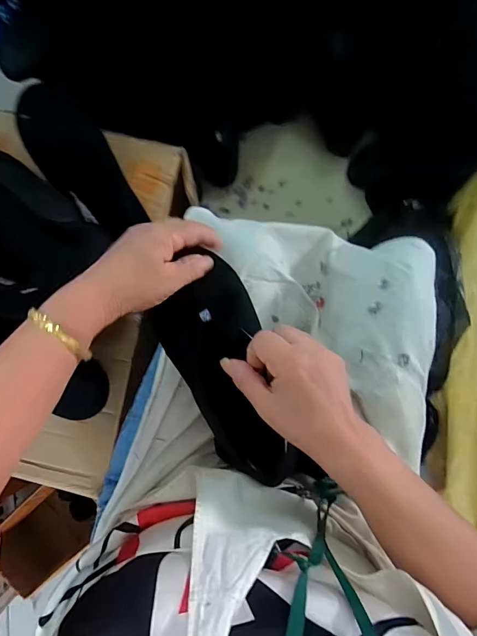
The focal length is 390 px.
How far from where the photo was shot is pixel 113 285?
31.4 cm

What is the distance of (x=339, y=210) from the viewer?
93.0 cm

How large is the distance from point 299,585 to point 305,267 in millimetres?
356

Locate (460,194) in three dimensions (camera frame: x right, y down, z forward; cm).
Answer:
(37.7, -20.7, 70.1)

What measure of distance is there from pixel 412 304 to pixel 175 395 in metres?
0.279

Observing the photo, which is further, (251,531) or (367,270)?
(367,270)

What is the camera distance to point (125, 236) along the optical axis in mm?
344

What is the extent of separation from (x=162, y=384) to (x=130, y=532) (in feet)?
0.508

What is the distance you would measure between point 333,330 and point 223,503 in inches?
9.42

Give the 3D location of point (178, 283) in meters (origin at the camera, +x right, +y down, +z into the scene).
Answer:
(-0.054, -0.030, 0.346)

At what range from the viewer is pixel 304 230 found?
49.3 centimetres

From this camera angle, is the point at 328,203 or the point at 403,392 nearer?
the point at 403,392

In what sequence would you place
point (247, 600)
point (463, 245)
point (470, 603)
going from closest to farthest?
point (247, 600), point (470, 603), point (463, 245)

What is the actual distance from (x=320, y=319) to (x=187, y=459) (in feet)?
0.763

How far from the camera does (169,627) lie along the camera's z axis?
19.2 centimetres

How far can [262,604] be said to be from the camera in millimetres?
217

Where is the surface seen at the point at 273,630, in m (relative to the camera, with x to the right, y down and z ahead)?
(0.020, 0.175, 0.201)

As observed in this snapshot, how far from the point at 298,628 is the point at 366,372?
0.266 m

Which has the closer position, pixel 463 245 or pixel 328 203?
pixel 463 245

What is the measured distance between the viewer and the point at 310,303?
0.494 metres

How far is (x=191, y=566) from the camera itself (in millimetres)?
233

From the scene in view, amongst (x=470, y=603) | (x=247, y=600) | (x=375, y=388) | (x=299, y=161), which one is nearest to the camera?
(x=247, y=600)

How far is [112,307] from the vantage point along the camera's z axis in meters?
0.314
